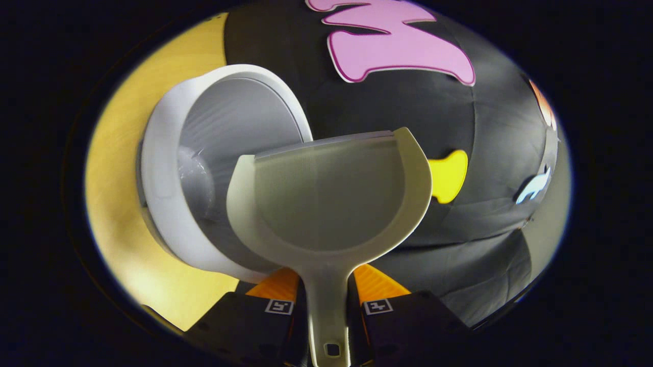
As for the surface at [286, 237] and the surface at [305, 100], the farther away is the surface at [305, 100].
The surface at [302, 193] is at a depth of 15.9 cm.
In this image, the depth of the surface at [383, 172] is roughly 15.2 cm.
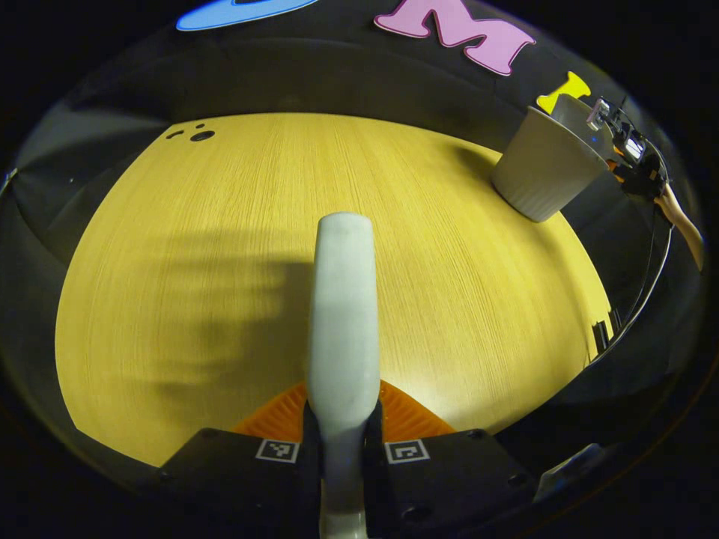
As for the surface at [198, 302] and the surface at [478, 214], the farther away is the surface at [478, 214].
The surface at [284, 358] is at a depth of 19.1 cm.
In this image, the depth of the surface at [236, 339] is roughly 18.9 cm.
